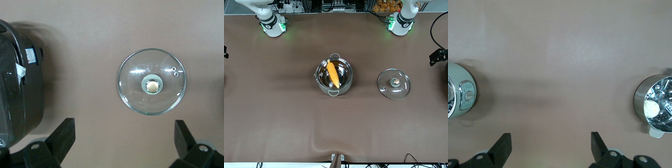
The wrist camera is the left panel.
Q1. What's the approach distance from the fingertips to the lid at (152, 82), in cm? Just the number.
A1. 37.6

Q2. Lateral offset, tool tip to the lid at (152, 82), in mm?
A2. right: 62

